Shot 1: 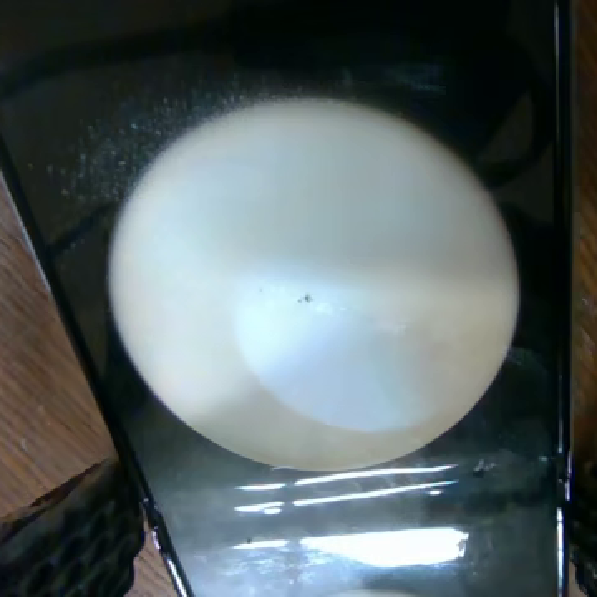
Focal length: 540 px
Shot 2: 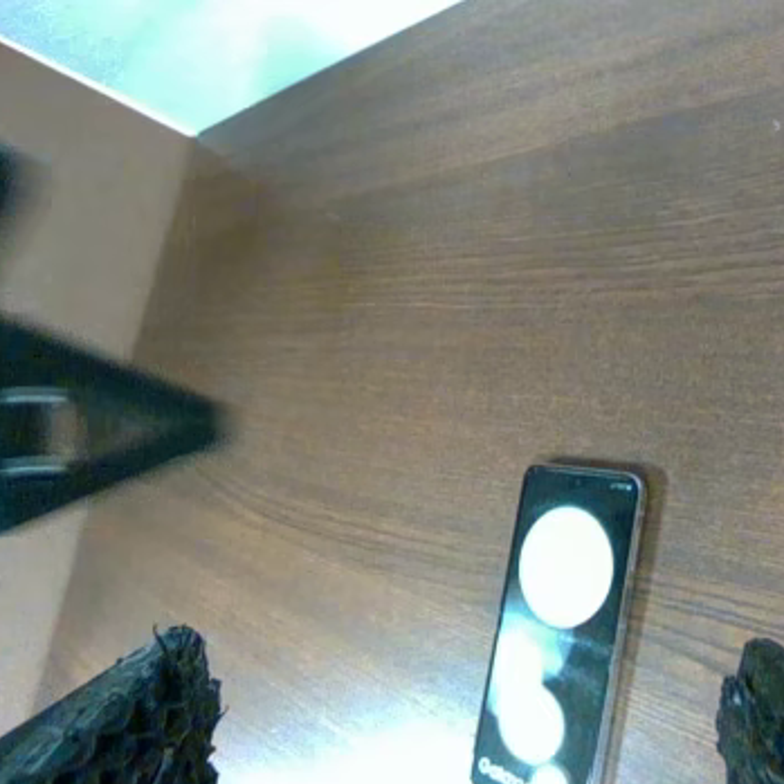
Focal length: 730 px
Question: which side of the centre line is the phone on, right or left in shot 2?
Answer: right

